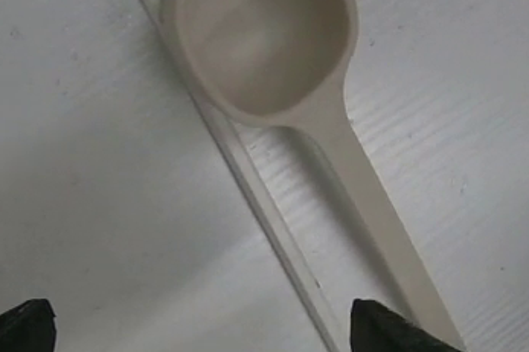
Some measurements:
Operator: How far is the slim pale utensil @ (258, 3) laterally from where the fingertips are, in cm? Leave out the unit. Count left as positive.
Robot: -1.6
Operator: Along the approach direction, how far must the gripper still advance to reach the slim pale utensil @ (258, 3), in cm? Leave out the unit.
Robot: 7.4
